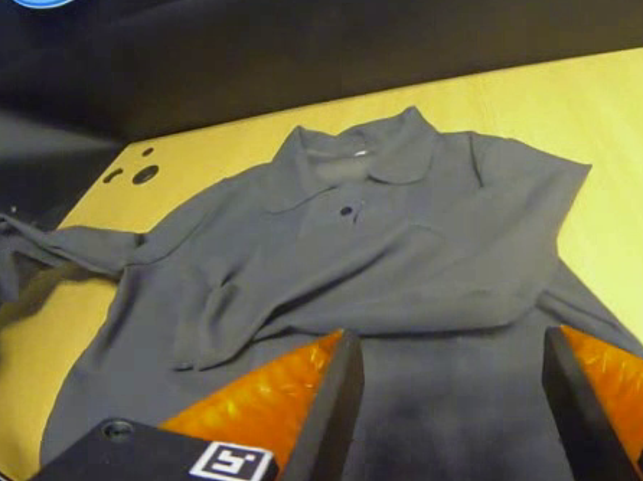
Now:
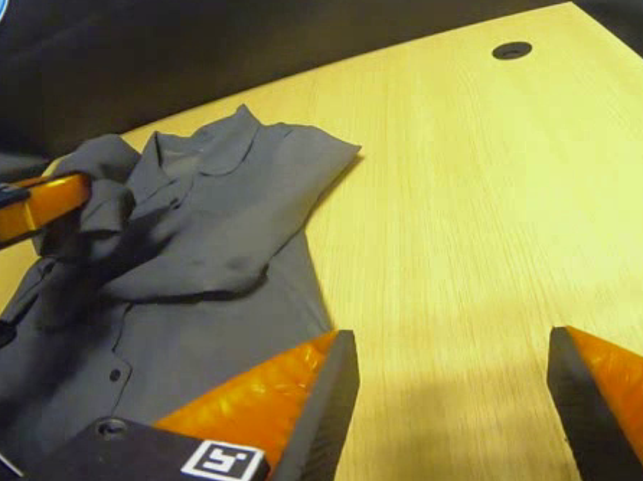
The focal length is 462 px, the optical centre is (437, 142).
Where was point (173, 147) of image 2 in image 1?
[319, 146]
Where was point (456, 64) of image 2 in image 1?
[634, 88]
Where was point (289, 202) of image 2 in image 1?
[544, 221]
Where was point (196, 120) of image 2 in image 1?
[339, 117]
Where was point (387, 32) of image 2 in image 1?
[558, 46]
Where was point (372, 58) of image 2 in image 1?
[543, 71]
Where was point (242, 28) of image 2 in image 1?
[411, 22]
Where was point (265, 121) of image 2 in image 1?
[442, 128]
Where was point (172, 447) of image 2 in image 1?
on the gripper
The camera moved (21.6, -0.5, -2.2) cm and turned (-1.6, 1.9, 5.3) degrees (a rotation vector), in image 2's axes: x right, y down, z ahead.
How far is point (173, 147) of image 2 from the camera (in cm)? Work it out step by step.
In image 1: (319, 146)
Lens distortion: too large to triangulate
Estimated depth ≈ 61.0 cm
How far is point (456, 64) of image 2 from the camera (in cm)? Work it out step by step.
In image 1: (634, 88)
Lens distortion: too large to triangulate
Estimated depth ≈ 58.6 cm
